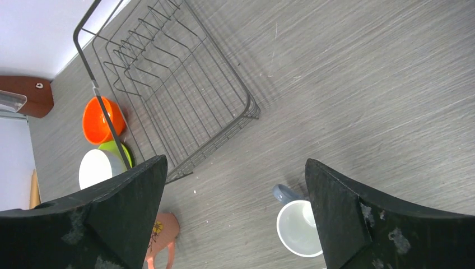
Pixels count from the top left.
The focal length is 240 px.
What lateral correction lines the TCP up with the pink mug?
Answer:
137 mm left
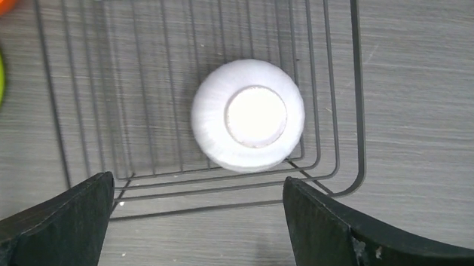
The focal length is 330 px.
What lateral correction lines the TCP up with the white bowl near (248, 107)?
Answer:
43 mm right
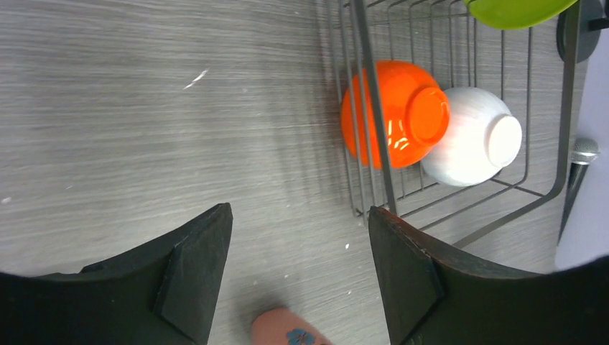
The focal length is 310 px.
What lateral correction lines the TCP up with the orange bowl near (413, 97)?
Answer:
97 mm right
